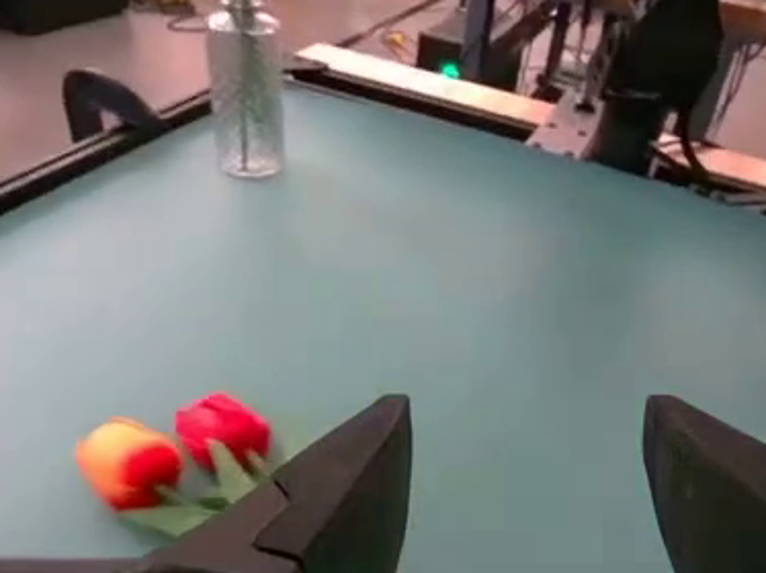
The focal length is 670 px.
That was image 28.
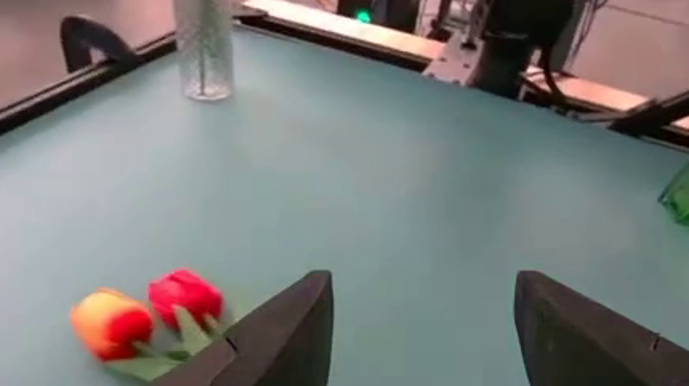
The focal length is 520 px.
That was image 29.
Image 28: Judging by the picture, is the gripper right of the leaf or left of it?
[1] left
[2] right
2
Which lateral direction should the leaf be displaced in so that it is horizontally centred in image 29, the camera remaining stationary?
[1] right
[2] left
1
